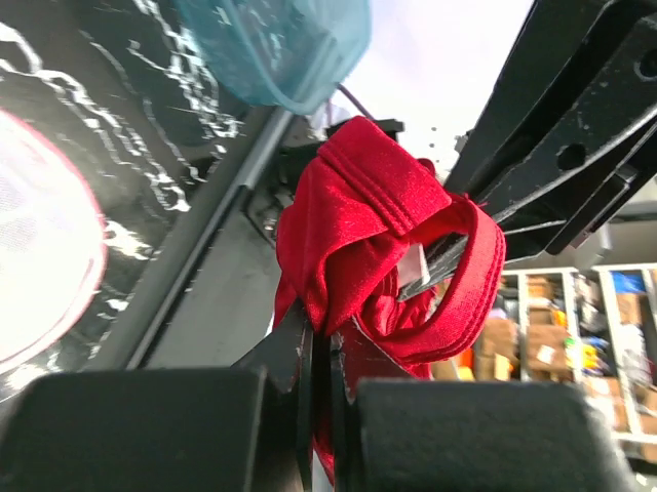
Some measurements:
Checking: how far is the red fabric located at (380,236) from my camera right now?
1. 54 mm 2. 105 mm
2
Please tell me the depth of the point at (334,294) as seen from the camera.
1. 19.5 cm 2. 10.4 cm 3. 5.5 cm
2
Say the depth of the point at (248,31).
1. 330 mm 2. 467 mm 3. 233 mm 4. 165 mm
2
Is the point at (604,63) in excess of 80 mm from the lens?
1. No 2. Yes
2
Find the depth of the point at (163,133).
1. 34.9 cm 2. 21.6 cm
1
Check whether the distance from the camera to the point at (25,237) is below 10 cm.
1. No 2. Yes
1
